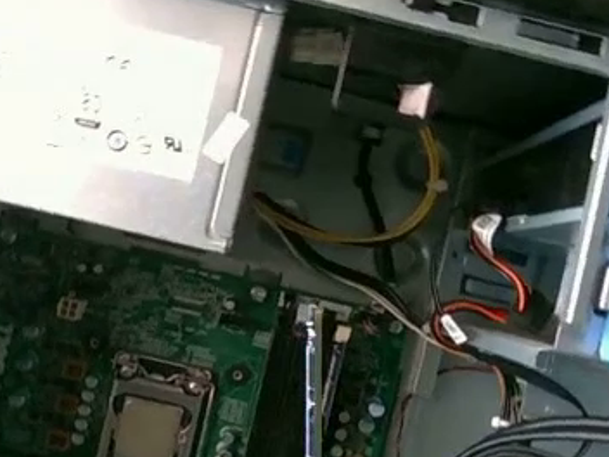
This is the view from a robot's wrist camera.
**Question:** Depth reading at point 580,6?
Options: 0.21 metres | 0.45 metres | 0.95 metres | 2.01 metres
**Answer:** 0.21 metres

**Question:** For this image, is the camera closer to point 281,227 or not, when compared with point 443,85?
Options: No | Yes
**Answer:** No

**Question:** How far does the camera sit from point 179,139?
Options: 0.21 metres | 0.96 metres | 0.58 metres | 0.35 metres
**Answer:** 0.21 metres

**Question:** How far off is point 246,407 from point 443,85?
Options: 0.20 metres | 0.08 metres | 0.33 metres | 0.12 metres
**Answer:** 0.20 metres

